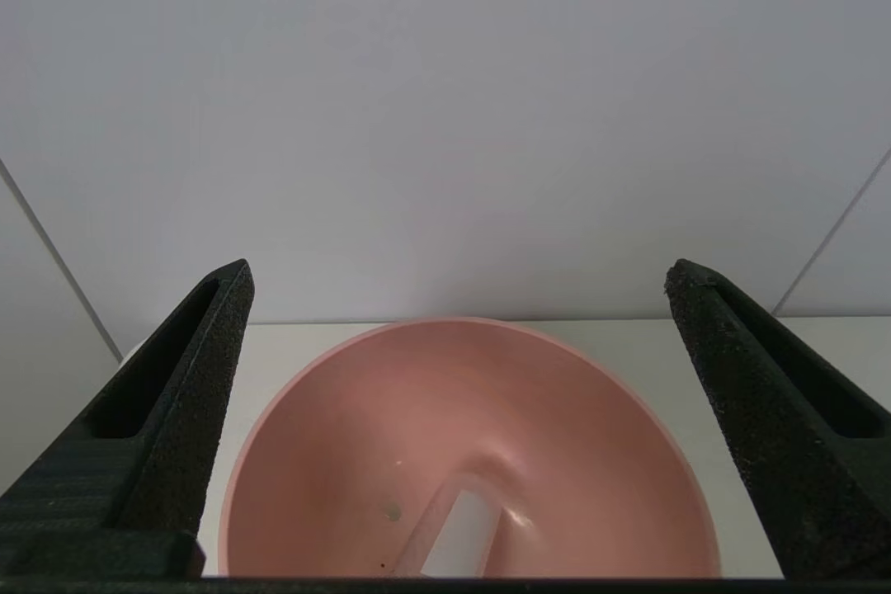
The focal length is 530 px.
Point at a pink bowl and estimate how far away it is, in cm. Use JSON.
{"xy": [463, 446], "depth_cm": 24.0}
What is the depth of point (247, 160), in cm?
23.3
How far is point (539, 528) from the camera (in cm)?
21.9
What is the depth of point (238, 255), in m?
0.27
